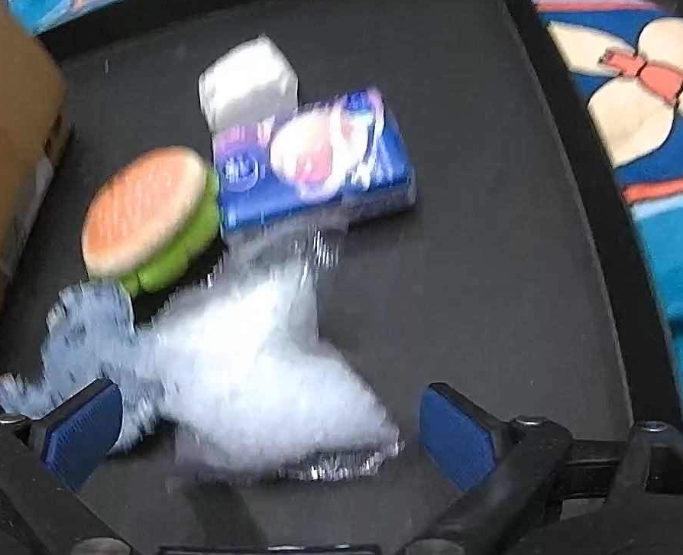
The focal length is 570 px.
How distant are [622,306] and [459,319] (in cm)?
5.4

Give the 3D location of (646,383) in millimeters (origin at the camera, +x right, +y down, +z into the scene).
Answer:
(90, 31, 147)

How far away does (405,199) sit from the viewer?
0.681 ft

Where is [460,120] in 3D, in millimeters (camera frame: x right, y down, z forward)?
(52, -66, 233)

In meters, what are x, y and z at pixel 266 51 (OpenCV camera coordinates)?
(-0.033, -0.105, 0.248)

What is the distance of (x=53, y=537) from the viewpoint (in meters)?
0.056

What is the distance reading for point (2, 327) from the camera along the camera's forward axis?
0.221 metres

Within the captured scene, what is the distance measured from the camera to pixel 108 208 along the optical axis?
0.205m

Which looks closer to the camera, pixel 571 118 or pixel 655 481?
pixel 655 481

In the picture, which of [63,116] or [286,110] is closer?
[286,110]

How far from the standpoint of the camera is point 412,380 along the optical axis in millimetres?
177

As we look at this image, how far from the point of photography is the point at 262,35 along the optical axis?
0.991 ft

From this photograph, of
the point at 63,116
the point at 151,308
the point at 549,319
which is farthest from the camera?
the point at 63,116

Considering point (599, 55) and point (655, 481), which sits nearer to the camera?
point (655, 481)

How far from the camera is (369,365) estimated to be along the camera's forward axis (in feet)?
0.599

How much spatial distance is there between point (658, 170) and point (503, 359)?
10.7 centimetres

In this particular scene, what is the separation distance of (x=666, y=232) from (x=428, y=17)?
0.168 metres

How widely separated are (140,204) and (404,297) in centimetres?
10.1

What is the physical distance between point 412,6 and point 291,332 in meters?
0.214

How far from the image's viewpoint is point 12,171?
0.746 feet

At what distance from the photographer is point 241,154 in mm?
216

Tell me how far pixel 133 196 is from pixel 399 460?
0.438ft

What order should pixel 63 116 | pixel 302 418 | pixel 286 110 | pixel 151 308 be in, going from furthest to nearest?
1. pixel 63 116
2. pixel 286 110
3. pixel 151 308
4. pixel 302 418
